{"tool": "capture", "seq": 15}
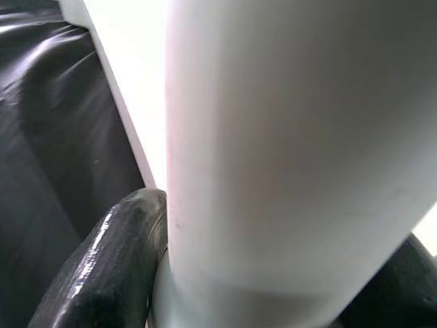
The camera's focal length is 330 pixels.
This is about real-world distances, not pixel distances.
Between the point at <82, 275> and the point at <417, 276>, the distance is six centimetres.
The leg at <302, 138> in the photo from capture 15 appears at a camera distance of five centimetres.
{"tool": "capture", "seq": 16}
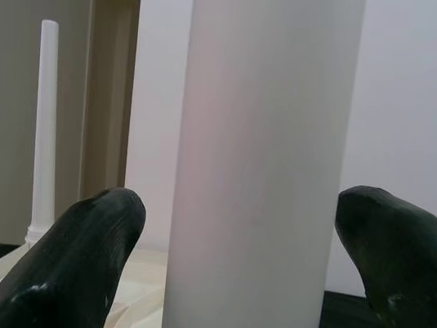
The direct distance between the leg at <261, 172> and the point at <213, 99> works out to two centimetres.
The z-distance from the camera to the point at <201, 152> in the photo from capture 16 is seven centimetres.
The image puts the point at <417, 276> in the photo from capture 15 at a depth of six centimetres.
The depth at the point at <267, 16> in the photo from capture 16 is seven centimetres.
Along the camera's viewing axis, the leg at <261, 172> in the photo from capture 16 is seven centimetres out.
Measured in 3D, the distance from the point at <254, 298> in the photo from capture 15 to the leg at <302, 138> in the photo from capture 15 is three centimetres.
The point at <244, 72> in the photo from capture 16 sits seven centimetres from the camera.
